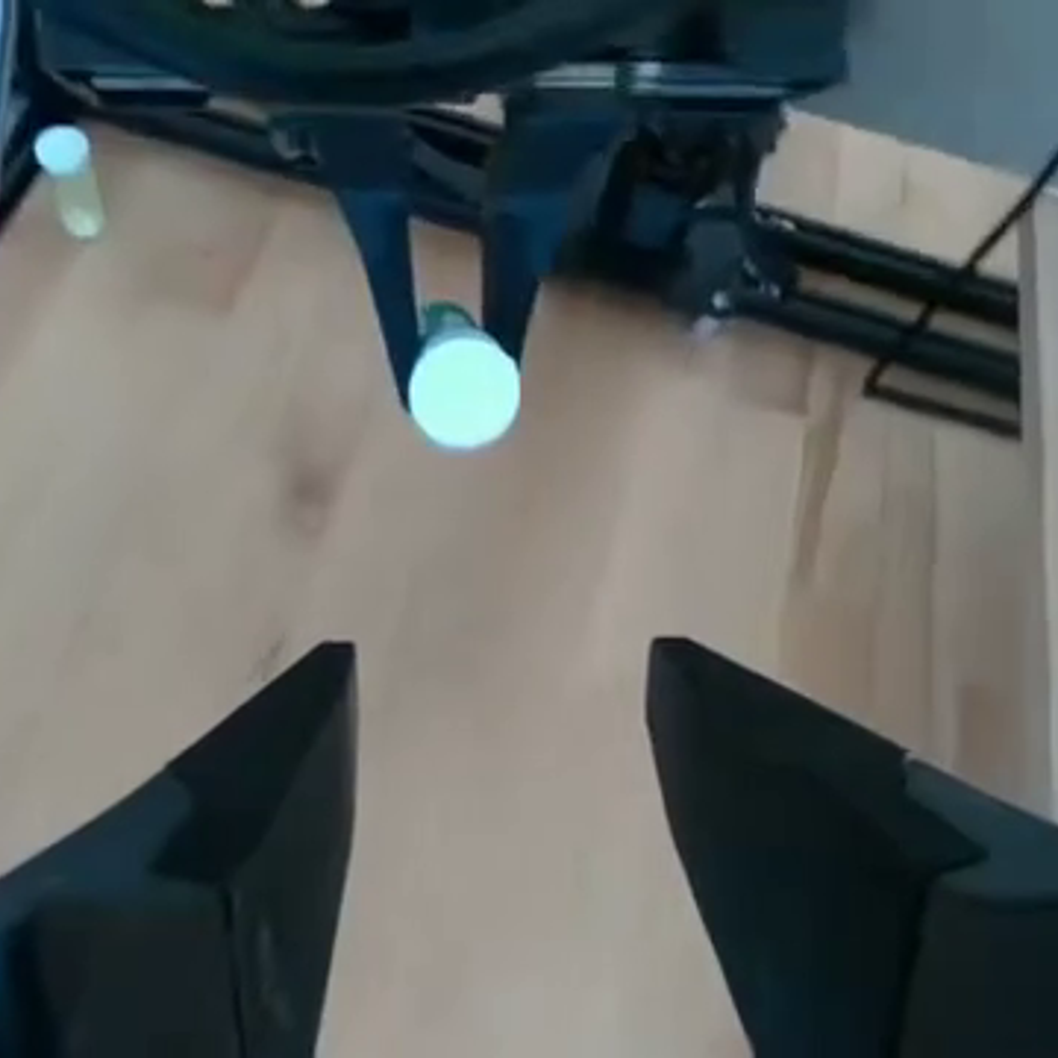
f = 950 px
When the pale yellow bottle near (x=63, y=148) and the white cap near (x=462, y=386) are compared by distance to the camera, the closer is the white cap.
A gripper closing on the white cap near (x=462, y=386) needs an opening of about three centimetres.
